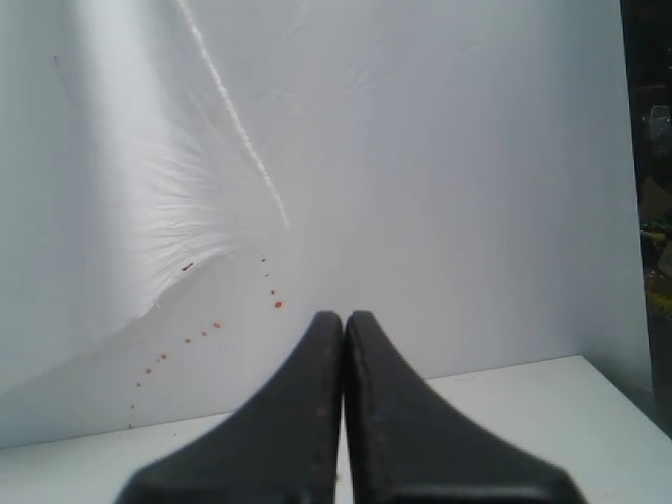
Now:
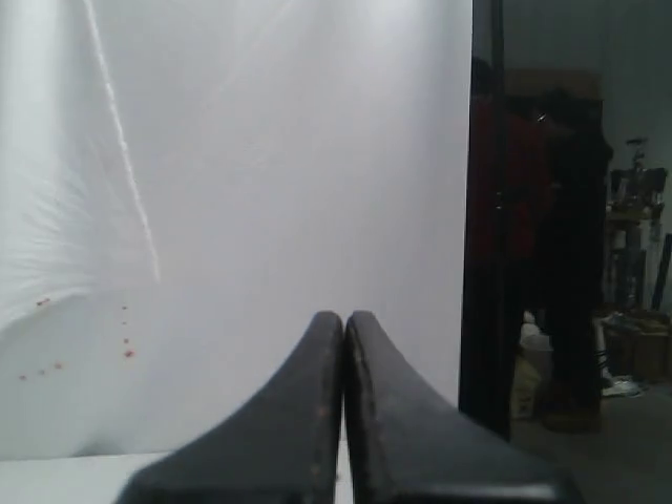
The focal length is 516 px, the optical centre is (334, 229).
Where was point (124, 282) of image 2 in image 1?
[257, 235]
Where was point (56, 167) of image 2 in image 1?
[165, 129]
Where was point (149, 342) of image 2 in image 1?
[295, 290]
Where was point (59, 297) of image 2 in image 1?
[200, 260]
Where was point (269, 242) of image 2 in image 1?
[396, 163]
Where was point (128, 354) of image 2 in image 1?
[278, 305]
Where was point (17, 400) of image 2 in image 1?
[187, 362]
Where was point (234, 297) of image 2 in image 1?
[370, 230]
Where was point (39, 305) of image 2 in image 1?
[184, 270]
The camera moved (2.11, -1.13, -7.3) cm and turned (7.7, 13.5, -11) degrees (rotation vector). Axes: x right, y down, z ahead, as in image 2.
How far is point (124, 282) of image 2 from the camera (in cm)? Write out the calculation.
Same point in image 1: (257, 235)
Lens distortion: small
Without the rotation = (257, 235) rotated by (-7.7, -13.5, 11) degrees = (118, 279)
Disparity in x = 118 - 124 = -6 px, too small to triangulate
Depth: about 67.2 cm
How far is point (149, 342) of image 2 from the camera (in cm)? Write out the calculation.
Same point in image 1: (295, 290)
Lens distortion: small
Without the rotation = (295, 290) rotated by (-7.7, -13.5, 11) degrees = (147, 345)
Disparity in y = 345 - 342 = 3 px, too small to triangulate
Depth: about 69.4 cm
